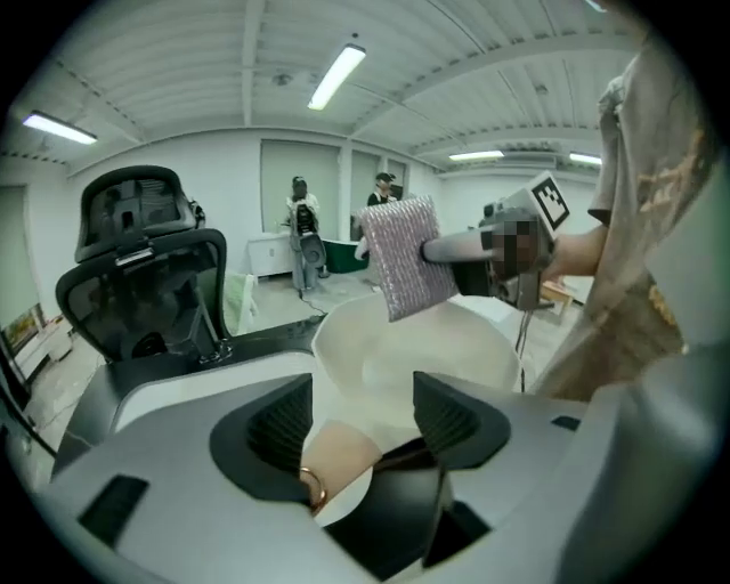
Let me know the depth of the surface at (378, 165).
356.0 cm.
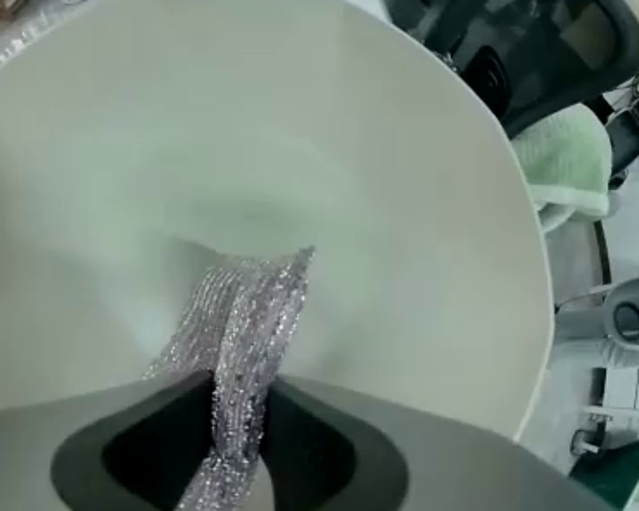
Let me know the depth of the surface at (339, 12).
13.0 cm.
